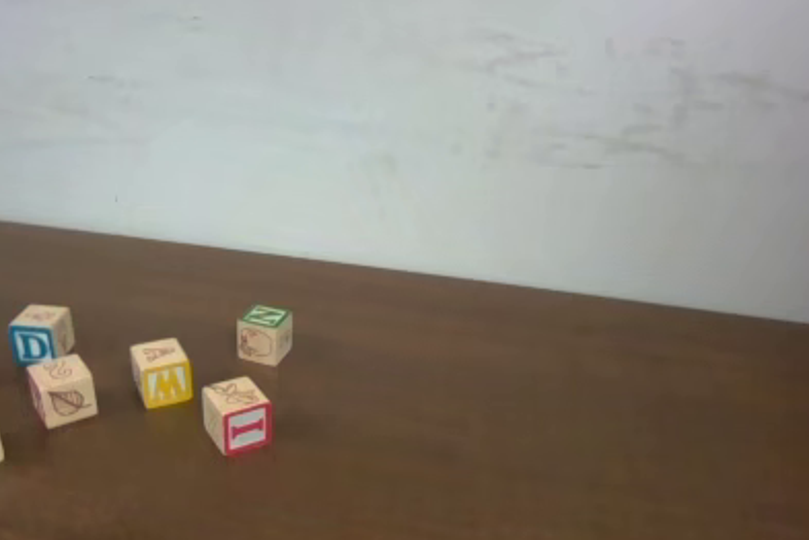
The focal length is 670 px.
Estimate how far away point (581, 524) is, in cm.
35.0
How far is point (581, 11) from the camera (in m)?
0.503
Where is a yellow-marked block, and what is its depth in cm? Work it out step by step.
Pixel: (161, 363)
Opposite edges: (157, 340), (167, 405)
Size in pixels = sqrt((167 - 157)**2 + (405 - 340)**2) = 66 px
Real size ~ 4.1 cm
Depth = focal length * real size / size in pixels = 670 * 4.1 / 66 = 41.6 cm
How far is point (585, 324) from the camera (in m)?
0.553
